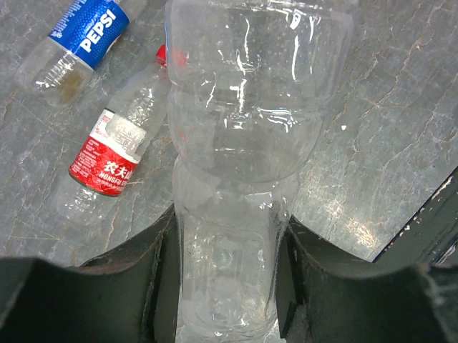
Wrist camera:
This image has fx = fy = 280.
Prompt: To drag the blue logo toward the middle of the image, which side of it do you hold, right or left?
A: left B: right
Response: B

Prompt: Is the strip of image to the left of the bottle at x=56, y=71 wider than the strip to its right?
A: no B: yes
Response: A

